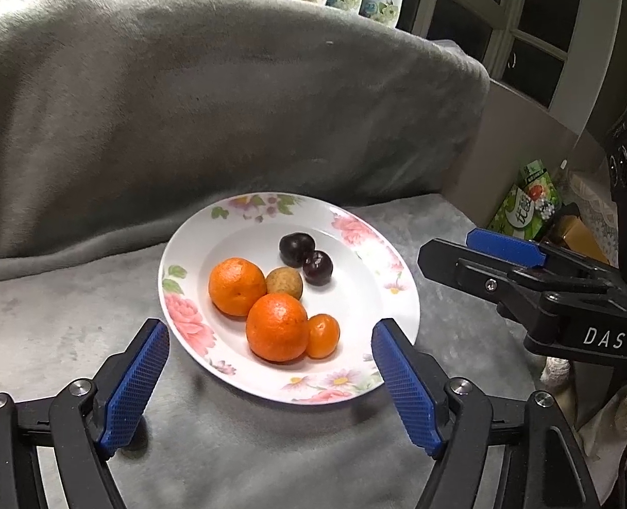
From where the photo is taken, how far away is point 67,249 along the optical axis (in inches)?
7.74

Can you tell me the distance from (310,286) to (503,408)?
0.586 ft

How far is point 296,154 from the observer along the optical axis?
0.261 meters

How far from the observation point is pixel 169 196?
224 millimetres

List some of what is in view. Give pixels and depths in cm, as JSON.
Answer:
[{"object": "small kumquat", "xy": [322, 335], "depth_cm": 18.9}, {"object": "brown longan", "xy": [285, 282], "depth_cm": 20.5}, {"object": "white flowered plate", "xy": [358, 225], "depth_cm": 26.6}, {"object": "green carton", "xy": [529, 200], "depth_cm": 58.3}]

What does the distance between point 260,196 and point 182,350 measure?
0.460 ft

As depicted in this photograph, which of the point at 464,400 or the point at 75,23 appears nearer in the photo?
the point at 464,400

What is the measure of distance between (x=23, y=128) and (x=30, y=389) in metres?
0.165

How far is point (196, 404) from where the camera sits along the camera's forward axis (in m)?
0.158

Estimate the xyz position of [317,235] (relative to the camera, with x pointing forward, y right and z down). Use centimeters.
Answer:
(26.6, 0.4, -1.6)

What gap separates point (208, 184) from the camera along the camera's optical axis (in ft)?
0.779

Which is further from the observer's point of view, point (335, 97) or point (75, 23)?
point (335, 97)

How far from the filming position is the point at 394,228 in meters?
0.327

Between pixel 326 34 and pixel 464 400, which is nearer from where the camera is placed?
pixel 464 400

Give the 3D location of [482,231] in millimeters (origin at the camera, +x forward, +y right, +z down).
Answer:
(206, 123, -15)

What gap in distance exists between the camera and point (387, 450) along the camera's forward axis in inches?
6.41

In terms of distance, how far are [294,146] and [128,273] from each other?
16.8 centimetres

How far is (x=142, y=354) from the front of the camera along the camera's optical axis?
8.7 centimetres
